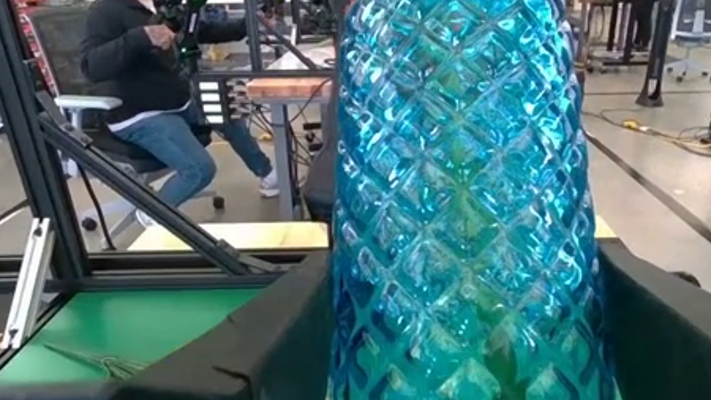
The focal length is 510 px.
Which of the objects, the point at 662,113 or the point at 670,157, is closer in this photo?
the point at 670,157

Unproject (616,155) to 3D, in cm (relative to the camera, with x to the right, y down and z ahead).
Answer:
(189.2, -31.9, 350.7)

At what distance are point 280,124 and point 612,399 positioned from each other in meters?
2.02

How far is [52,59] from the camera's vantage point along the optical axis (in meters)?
2.31

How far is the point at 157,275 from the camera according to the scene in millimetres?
716

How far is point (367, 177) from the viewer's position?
0.314 feet

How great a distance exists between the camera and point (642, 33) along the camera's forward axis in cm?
492.3

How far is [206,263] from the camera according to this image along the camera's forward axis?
2.410ft

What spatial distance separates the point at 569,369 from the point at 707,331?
2.6 centimetres

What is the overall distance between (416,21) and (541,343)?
0.06 meters

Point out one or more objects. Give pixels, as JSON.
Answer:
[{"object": "blue cut-glass vase", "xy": [460, 193]}]

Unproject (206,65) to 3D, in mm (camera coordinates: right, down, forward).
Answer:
(-597, -546, 2136)

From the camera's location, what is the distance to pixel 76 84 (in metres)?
2.34

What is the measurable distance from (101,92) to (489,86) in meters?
2.37

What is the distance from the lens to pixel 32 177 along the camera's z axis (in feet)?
2.16

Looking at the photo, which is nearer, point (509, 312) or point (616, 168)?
point (509, 312)

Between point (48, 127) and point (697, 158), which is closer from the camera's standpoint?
point (48, 127)

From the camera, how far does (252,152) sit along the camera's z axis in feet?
8.72
